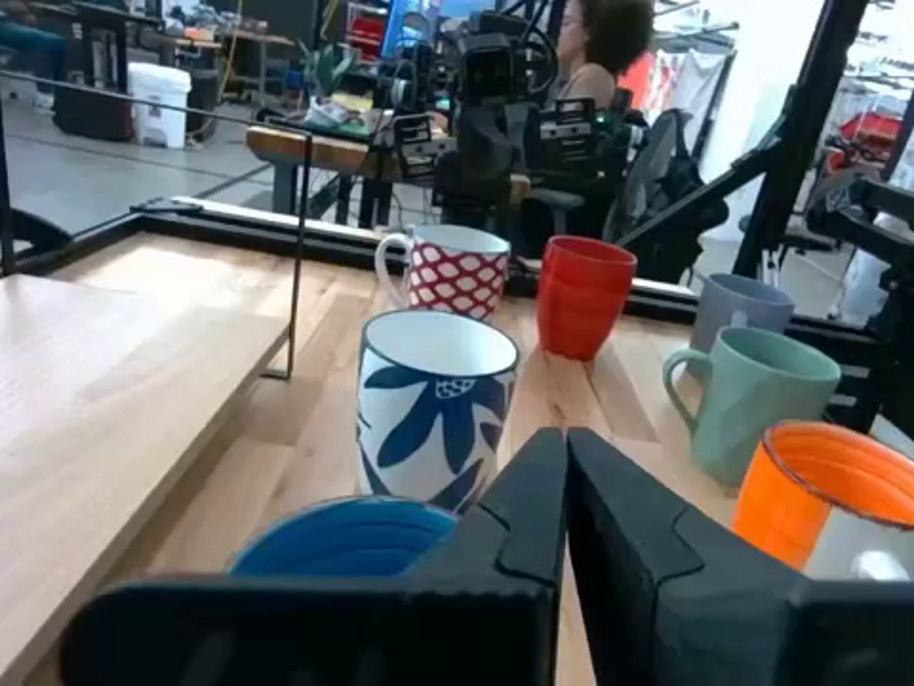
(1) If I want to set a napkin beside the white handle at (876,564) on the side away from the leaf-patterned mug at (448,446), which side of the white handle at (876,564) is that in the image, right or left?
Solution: right
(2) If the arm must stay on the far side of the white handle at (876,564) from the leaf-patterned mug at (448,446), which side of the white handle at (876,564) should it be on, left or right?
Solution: right
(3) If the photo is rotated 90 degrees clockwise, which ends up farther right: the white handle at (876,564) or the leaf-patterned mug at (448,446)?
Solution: the leaf-patterned mug
